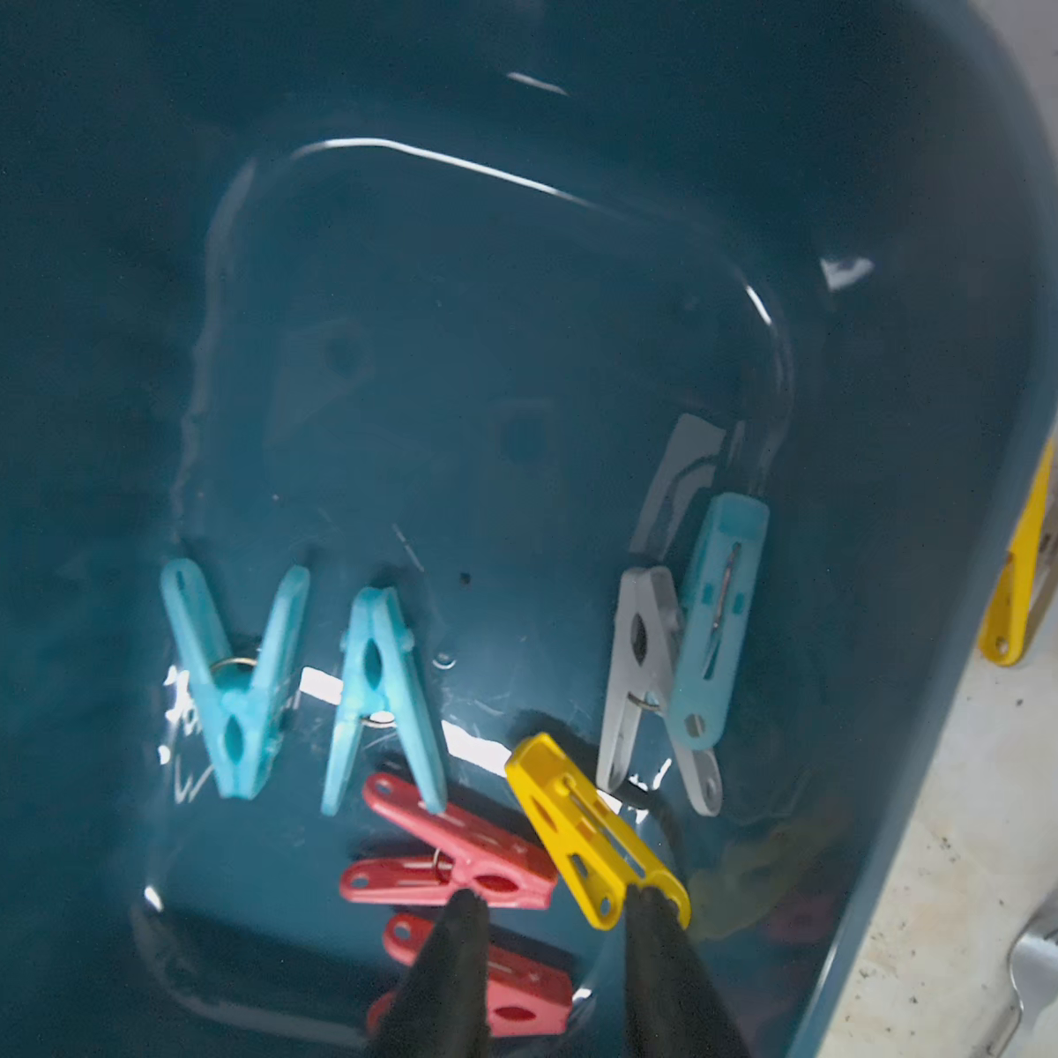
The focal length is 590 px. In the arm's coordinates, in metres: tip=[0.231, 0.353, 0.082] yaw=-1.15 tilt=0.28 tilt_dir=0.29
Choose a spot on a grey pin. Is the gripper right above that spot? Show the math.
Grey pin: pixel (642, 659)
Where the gripper would land: (556, 707)
Gap right in the picture ≈ 0.021 m
Gap up in the picture ≈ 0.016 m
Picture right, in the arm's axes = (cos(yaw), sin(yaw)) = (cos(-1.15), sin(-1.15)) = (0.408, -0.913)
Picture up, in the arm's axes = (-sin(yaw), cos(yaw)) = (0.913, 0.408)
Move = gap right · picture right + gap up · picture up = 0.021 · (0.408, -0.913) + 0.016 · (0.913, 0.408) = (0.023, -0.013) m
Goal = tip + move = (0.231, 0.353) + (0.023, -0.013) = (0.254, 0.340) m
Distance to move = √(0.023² + (-0.013)²) = 0.026 m
Lined up (within 0.02 m)? 0.026 ≥ 0.02, so no
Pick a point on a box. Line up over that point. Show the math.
Box: pixel (1, 366)
Where the gripper would land: (556, 707)
Gap right in the picture ≈ -0.086 m
Gap up in the picture ≈ 0.077 m
Picture right, in the arm's axes = (cos(yaw), sin(yaw)) = (cos(-1.15), sin(-1.15)) = (0.408, -0.913)
Picture up, in the arm's axes = (-sin(yaw), cos(yaw)) = (0.913, 0.408)
Move = gap right · picture right + gap up · picture up = -0.086 · (0.408, -0.913) + 0.077 · (0.913, 0.408) = (0.035, 0.110) m
Goal = tip + move = (0.231, 0.353) + (0.035, 0.110) = (0.266, 0.463) m
Distance to move = √(0.035² + 0.110²) = 0.115 m
Already lined up (within 0.02 m)? 0.115 ≥ 0.02, so no
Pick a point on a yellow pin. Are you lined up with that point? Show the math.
Yellow pin: pixel (585, 823)
Where the gripper would land: (556, 707)
Gap right in the picture ≈ 0.008 m
Gap up in the picture ≈ -0.024 m
Picture right, in the arm's axes = (cos(yaw), sin(yaw)) = (cos(-1.15), sin(-1.15)) = (0.408, -0.913)
Picture up, in the arm's axes = (-sin(yaw), cos(yaw)) = (0.913, 0.408)
Move = gap right · picture right + gap up · picture up = 0.008 · (0.408, -0.913) + (-0.024) · (0.913, 0.408) = (-0.019, -0.017) m
Goal = tip + move = (0.231, 0.353) + (-0.019, -0.017) = (0.212, 0.336) m
Distance to move = √((-0.019)² + (-0.017)²) = 0.025 m
Lined up (within 0.02 m)? 0.025 ≥ 0.02, so no
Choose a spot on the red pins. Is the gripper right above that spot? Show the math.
Red pins: pixel (458, 860)
Where the gripper would land: (556, 707)
Gap right in the picture ≈ -0.026 m
Gap up in the picture ≈ -0.036 m
Picture right, in the arm's axes = (cos(yaw), sin(yaw)) = (cos(-1.15), sin(-1.15)) = (0.408, -0.913)
Picture up, in the arm's axes = (-sin(yaw), cos(yaw)) = (0.913, 0.408)
Move = gap right · picture right + gap up · picture up = -0.026 · (0.408, -0.913) + (-0.036) · (0.913, 0.408) = (-0.043, 0.009) m
Goal = tip + move = (0.231, 0.353) + (-0.043, 0.009) = (0.188, 0.362) m
Distance to move = √((-0.043)² + 0.009²) = 0.044 m
Lined up (within 0.02 m)? 0.044 ≥ 0.02, so no
